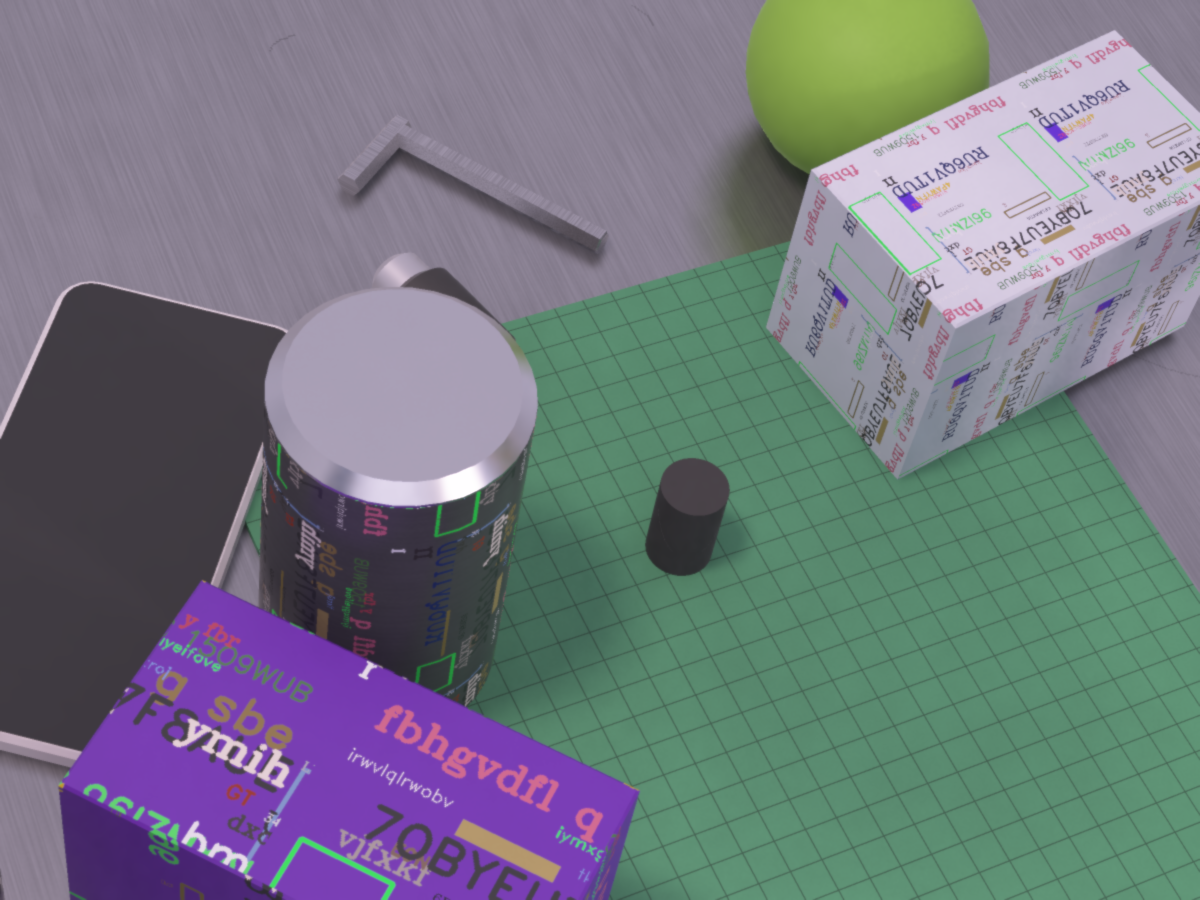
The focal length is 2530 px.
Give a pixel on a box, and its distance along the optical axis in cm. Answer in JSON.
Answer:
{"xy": [995, 251], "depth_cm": 72.0}

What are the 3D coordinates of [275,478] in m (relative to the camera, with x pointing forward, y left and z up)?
(0.613, 0.079, -0.007)

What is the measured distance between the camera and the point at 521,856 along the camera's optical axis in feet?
1.934

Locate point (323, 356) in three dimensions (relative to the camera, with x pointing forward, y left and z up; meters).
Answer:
(0.610, 0.067, 0.023)

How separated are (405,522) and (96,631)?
0.135 m

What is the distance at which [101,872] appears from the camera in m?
0.613

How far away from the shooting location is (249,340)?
0.756m

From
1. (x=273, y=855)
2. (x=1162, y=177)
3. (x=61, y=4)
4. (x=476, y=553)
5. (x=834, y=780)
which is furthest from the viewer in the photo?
(x=61, y=4)

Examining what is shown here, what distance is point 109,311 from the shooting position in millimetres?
756

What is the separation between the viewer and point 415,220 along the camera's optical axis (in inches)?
31.58

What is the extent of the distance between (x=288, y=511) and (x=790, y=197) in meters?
0.272

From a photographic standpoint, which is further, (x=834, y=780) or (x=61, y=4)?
(x=61, y=4)

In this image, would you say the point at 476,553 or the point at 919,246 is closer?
the point at 476,553

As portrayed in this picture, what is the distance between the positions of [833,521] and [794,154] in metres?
0.128

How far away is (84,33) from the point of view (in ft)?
2.726

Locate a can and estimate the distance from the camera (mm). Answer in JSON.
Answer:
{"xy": [396, 481], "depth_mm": 592}

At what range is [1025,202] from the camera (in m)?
0.733

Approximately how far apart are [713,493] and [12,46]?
0.944ft

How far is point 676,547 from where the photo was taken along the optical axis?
721 millimetres
